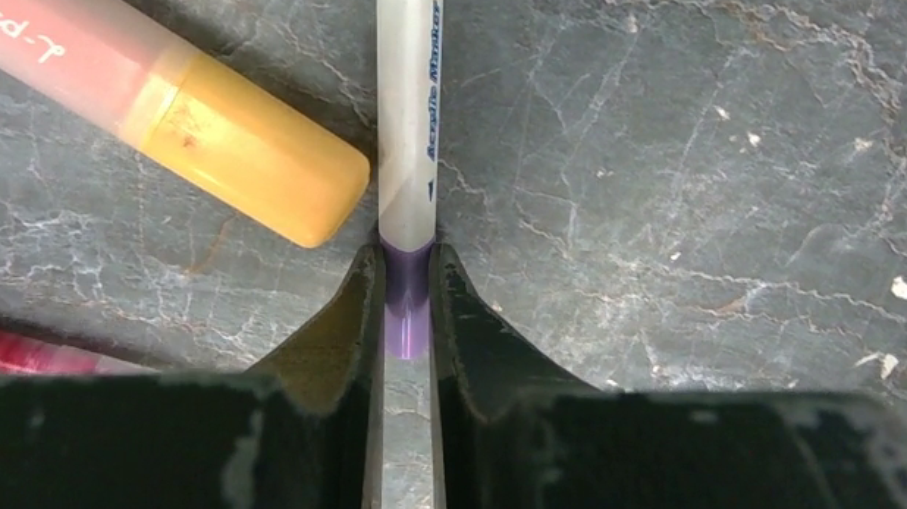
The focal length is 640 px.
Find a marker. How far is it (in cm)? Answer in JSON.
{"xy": [405, 22], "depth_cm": 11.9}
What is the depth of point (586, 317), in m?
0.161
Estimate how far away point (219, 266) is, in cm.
15.0
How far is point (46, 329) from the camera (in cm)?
15.6
